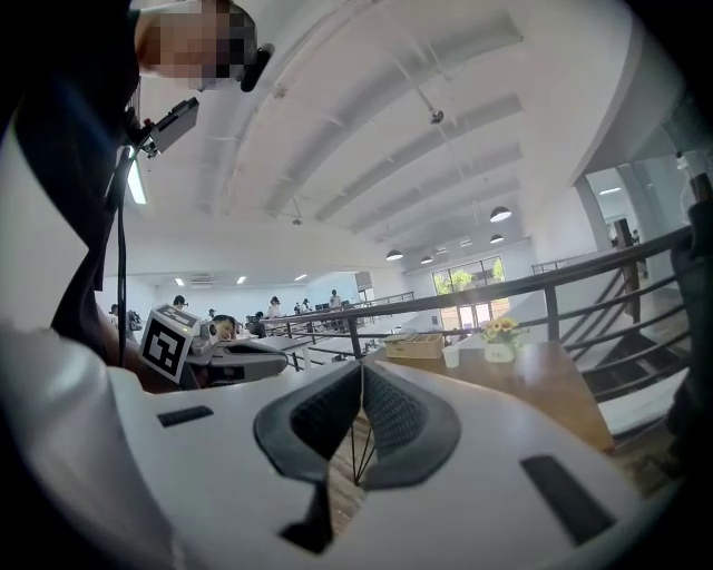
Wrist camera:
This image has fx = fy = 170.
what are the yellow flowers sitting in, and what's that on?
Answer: The yellow flowers are in a white pot on the wooden table.
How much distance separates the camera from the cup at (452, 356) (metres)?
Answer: About 0.62m
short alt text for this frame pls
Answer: Fisheye gripper view of a bright indoor hall
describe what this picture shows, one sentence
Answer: A fisheye view past a gripper's dark textured jaws shows a bright white hall with railings, a wooden table, a person standing close on the left and more people in the background.
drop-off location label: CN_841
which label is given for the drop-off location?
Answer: The drop-off location label is CN_841.
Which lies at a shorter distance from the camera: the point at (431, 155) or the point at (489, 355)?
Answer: The point at (489, 355)
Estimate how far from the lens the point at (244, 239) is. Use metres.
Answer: About 3.76m
